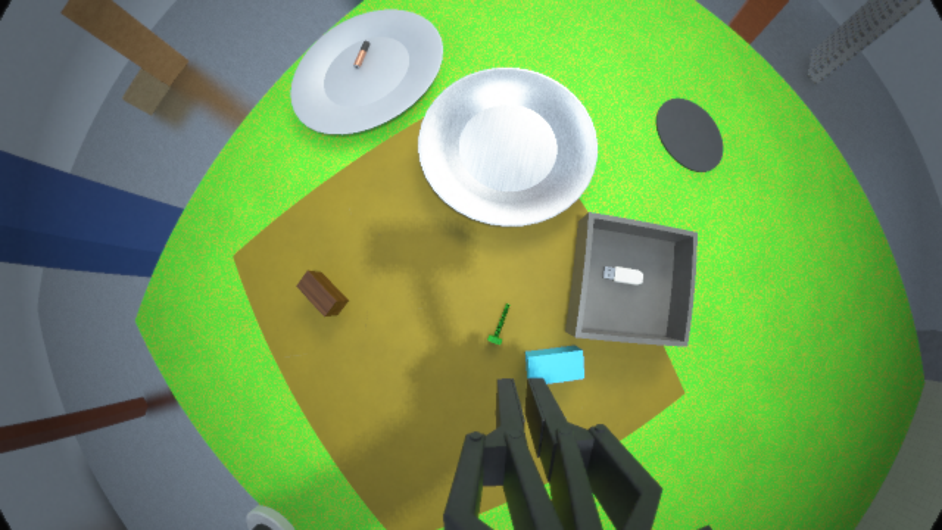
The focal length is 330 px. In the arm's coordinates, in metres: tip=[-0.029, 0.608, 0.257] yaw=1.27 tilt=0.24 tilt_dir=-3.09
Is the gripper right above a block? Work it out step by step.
Block: at (555, 364)
Where the gripper would land: (508, 348)
Offset right in the image ≈ 0.043 m
Offset up in the image ≈ -0.011 m
Image right, in the arm's axes = (cos(yaw), sin(yaw)) = (cos(1.27), sin(1.27)) = (0.296, 0.955)
Image up, in the arm's axes = (-sin(yaw), cos(yaw)) = (-0.955, 0.296)
Move = offset right * image right + offset up * image up = 0.043 * (0.296, 0.955) + (-0.011) * (-0.955, 0.296) = (0.023, 0.038) m
Target = tip + move = (-0.029, 0.608) + (0.023, 0.038) = (-0.006, 0.646) m
Length of the move = sqrt(0.023^2 + 0.038^2) = 0.044 m
Lined up (within 0.02 m)? 0.044 >= 0.02, so no
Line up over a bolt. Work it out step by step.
Bolt: at (499, 327)
Where the gripper would land: (508, 348)
Offset right in the image ≈ -0.009 m
Offset up in the image ≈ 0.022 m
Image right, in the arm's axes = (cos(yaw), sin(yaw)) = (cos(1.27), sin(1.27)) = (0.296, 0.955)
Image up, in the arm's axes = (-sin(yaw), cos(yaw)) = (-0.955, 0.296)
Move = offset right * image right + offset up * image up = -0.009 * (0.296, 0.955) + 0.022 * (-0.955, 0.296) = (-0.024, -0.002) m
Target = tip + move = (-0.029, 0.608) + (-0.024, -0.002) = (-0.053, 0.606) m
Length of the move = sqrt((-0.024)^2 + (-0.002)^2) = 0.024 m
Lined up before the move (within 0.02 m)? 0.024 >= 0.02, so no
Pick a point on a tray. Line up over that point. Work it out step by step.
Tray: at (630, 302)
Where the gripper would land: (508, 348)
Offset right in the image ≈ 0.130 m
Offset up in the image ≈ 0.046 m
Image right, in the arm's axes = (cos(yaw), sin(yaw)) = (cos(1.27), sin(1.27)) = (0.296, 0.955)
Image up, in the arm's axes = (-sin(yaw), cos(yaw)) = (-0.955, 0.296)
Move = offset right * image right + offset up * image up = 0.130 * (0.296, 0.955) + 0.046 * (-0.955, 0.296) = (-0.005, 0.138) m
Target = tip + move = (-0.029, 0.608) + (-0.005, 0.138) = (-0.034, 0.746) m
Length of the move = sqrt((-0.005)^2 + 0.138^2) = 0.138 m
Lined up before the move (within 0.02 m)? 0.138 >= 0.02, so no
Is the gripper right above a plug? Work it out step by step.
Plug: at (623, 276)
Where the gripper would land: (508, 348)
Offset right in the image ≈ 0.119 m
Offset up in the image ≈ 0.072 m
Image right, in the arm's axes = (cos(yaw), sin(yaw)) = (cos(1.27), sin(1.27)) = (0.296, 0.955)
Image up, in the arm's axes = (-sin(yaw), cos(yaw)) = (-0.955, 0.296)
Move = offset right * image right + offset up * image up = 0.119 * (0.296, 0.955) + 0.072 * (-0.955, 0.296) = (-0.034, 0.135) m
Target = tip + move = (-0.029, 0.608) + (-0.034, 0.135) = (-0.063, 0.743) m
Length of the move = sqrt((-0.034)^2 + 0.135^2) = 0.139 m
Lined up (within 0.02 m)? 0.139 >= 0.02, so no
